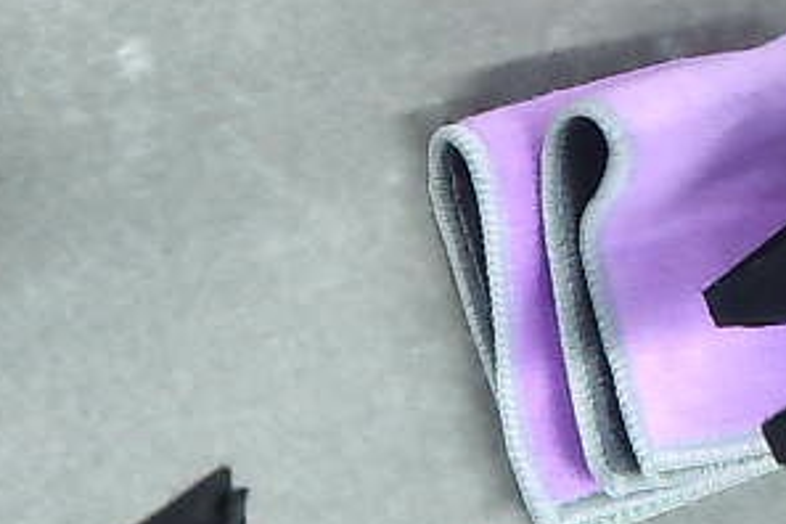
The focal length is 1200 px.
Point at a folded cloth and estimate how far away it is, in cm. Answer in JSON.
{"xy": [689, 207], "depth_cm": 32.4}
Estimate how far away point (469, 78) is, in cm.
32.7
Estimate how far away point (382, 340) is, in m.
0.307
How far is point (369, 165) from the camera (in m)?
0.314
